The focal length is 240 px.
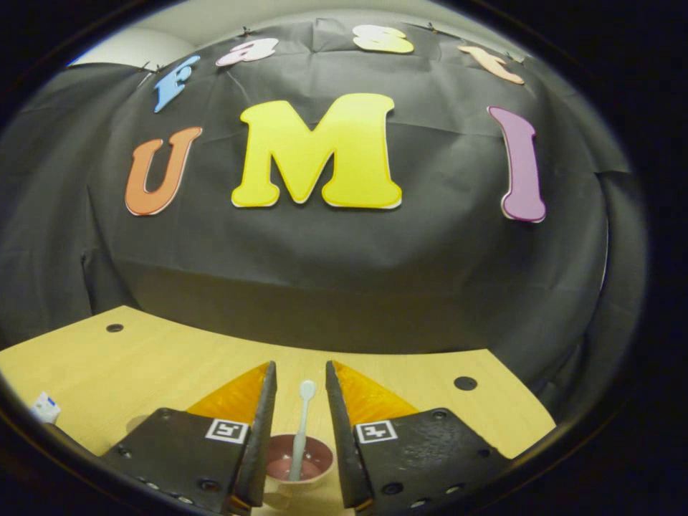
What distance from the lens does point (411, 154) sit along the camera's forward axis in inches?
15.42

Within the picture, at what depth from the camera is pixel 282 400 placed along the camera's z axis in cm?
29.6

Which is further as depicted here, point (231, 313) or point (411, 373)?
point (231, 313)

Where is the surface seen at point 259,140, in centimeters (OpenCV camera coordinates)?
(-17.4, -29.9, 41.8)

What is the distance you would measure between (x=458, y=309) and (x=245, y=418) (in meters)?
0.471

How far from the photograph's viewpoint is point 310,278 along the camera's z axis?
43.5 centimetres

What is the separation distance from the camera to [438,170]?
38.6 centimetres

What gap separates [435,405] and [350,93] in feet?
2.393

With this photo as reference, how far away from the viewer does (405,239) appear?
0.409 metres

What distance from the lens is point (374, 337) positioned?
46.3cm

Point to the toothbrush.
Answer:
(300, 437)

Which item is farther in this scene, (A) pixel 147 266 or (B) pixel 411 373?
(A) pixel 147 266

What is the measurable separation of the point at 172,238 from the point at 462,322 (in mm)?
720

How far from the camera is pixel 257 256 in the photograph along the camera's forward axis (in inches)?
17.16

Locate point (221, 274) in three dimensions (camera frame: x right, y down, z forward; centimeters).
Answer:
(-26.2, 4.1, 44.3)

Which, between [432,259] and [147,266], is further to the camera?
[147,266]

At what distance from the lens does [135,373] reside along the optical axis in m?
0.231

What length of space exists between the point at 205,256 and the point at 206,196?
0.159 meters
